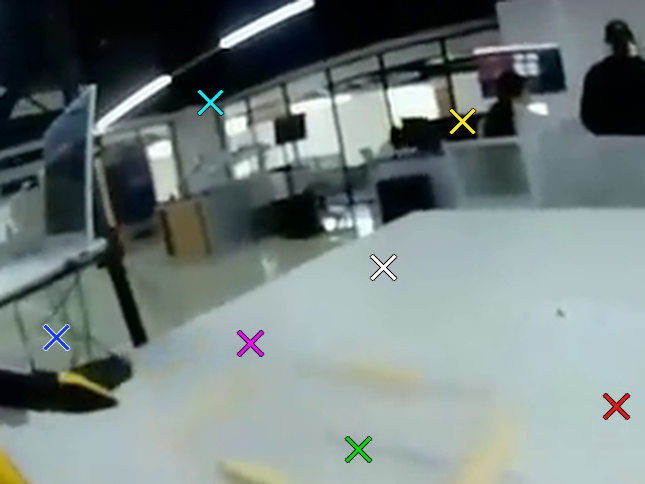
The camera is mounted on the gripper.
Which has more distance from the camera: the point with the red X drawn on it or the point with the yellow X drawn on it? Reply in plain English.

The point with the yellow X drawn on it, I'd say.

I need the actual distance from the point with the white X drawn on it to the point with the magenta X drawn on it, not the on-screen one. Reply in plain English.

295 millimeters or so.

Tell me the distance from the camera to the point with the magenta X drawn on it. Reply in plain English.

The point with the magenta X drawn on it sits about 533 millimeters away.

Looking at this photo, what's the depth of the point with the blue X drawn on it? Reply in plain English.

About 881 millimeters.

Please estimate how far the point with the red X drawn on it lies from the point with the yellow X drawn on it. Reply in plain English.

My estimate is 4374 millimeters.

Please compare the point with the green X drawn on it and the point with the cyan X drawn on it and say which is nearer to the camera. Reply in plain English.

The point with the green X drawn on it is nearer the lens.

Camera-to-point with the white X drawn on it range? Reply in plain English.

743 millimeters or so.

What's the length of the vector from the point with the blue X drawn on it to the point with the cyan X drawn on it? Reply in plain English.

Approximately 5073 millimeters.

